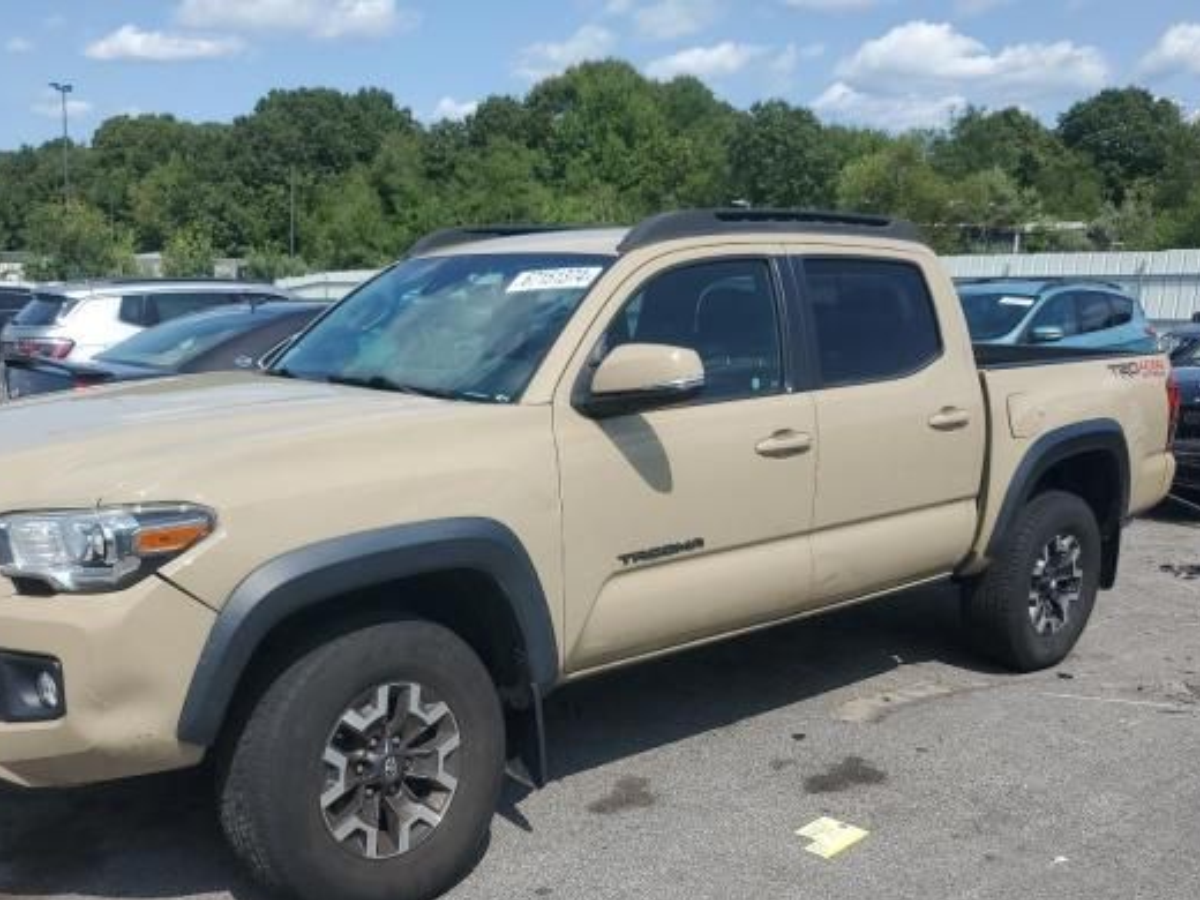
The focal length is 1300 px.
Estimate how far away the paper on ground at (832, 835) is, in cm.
425.8
